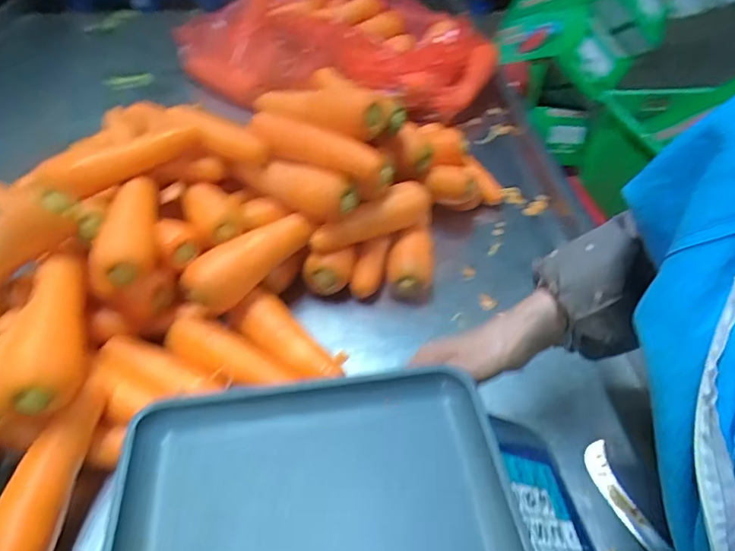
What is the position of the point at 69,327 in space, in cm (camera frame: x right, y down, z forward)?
(-23.8, 4.2, 39.0)

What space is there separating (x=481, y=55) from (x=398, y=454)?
2.523 feet

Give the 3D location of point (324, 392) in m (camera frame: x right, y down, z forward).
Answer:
(-0.030, 0.084, 0.348)

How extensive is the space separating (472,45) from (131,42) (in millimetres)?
890

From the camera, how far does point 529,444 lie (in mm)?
409

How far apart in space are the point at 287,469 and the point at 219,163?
0.392 m

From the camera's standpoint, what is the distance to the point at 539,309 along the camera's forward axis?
0.379 meters

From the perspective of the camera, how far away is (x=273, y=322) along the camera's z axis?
0.511 metres

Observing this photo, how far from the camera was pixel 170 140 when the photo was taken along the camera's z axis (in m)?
0.540

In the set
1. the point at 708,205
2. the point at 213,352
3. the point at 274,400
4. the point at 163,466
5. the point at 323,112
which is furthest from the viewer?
the point at 323,112

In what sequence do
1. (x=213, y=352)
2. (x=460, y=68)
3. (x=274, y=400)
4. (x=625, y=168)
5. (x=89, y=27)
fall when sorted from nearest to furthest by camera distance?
(x=274, y=400) < (x=213, y=352) < (x=460, y=68) < (x=89, y=27) < (x=625, y=168)

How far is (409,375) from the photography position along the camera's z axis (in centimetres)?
35.7

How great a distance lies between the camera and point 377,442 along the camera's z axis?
0.329 m

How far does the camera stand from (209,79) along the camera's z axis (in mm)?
931

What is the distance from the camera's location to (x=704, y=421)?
0.232 m

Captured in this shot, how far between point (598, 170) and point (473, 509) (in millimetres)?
1323

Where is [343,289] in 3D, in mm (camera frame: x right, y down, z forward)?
(-29, 16, 575)

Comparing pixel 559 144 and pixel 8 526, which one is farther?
pixel 559 144

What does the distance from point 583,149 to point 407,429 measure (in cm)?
140.4

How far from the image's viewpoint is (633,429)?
0.503 m

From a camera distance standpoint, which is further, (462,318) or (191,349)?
(462,318)

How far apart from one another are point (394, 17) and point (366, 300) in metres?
0.616

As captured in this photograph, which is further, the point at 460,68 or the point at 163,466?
the point at 460,68
